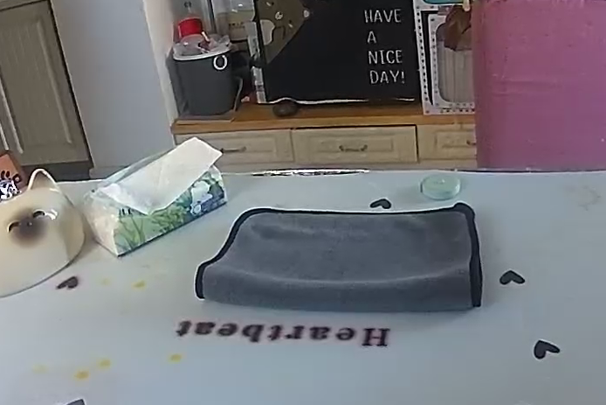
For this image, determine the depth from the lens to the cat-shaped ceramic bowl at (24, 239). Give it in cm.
74.5 cm.
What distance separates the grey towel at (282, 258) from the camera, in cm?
73.5 cm.
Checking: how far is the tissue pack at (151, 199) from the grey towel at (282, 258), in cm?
19.7 cm.
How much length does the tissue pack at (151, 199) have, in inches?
7.0 in.
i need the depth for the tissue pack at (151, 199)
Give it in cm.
80.7 cm.
